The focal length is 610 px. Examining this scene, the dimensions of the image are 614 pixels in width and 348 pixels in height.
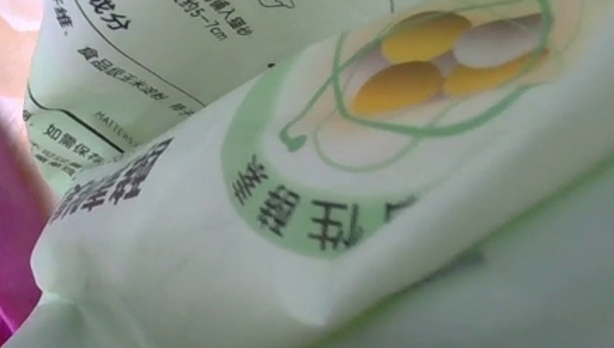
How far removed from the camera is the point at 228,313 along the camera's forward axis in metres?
0.074

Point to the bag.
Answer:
(387, 178)

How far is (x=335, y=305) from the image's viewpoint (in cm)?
6.7

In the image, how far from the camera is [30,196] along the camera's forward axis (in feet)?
0.663

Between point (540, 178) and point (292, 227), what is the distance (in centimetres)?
2.7

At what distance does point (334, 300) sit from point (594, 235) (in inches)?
1.08

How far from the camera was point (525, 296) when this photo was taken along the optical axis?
0.064 meters

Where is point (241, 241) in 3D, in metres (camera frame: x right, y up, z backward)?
(-0.008, -0.008, -0.073)

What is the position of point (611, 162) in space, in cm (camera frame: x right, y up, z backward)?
(3.0, 0.1, -6.1)

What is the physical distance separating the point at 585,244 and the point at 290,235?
31 mm

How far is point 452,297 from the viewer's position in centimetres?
6.7

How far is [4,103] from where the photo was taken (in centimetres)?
21.4

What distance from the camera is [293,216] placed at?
2.79 inches

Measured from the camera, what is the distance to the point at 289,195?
72mm
